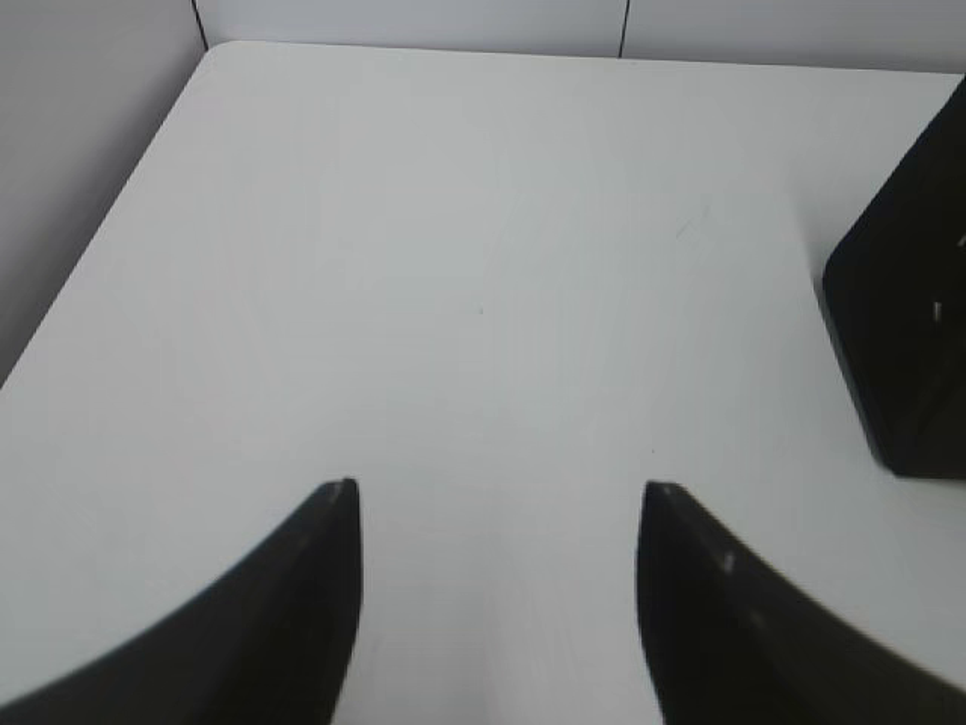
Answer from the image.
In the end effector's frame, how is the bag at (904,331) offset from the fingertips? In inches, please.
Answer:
The TCP reaches the bag at (904,331) after a tool-frame translation of 7.7 inches to the right, 1.9 inches down and 9.2 inches forward.
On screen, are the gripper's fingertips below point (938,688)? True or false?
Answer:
False.
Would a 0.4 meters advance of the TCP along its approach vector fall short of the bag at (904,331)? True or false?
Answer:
False
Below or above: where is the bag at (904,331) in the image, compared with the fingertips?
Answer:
In the image, the bag at (904,331) is above the fingertips.
